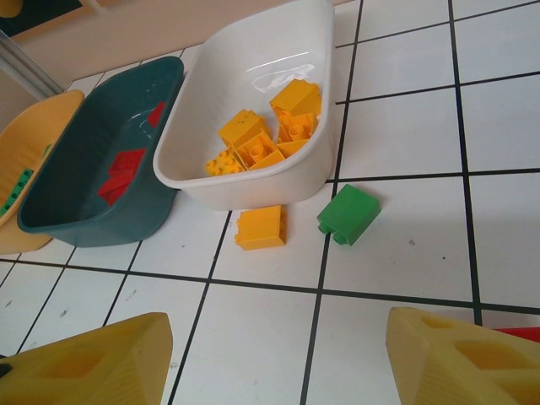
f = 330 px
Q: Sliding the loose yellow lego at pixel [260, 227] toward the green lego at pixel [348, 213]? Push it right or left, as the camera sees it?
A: right
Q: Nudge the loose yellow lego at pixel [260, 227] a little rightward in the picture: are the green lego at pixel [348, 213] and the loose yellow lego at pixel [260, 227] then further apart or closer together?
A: closer together
